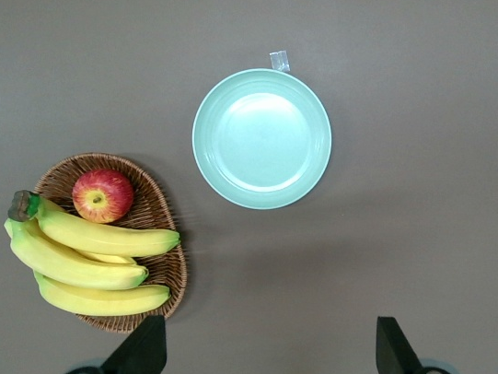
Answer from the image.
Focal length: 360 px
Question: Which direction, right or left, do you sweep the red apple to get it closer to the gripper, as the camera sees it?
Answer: right

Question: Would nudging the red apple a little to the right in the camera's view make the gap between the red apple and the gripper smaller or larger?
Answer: smaller

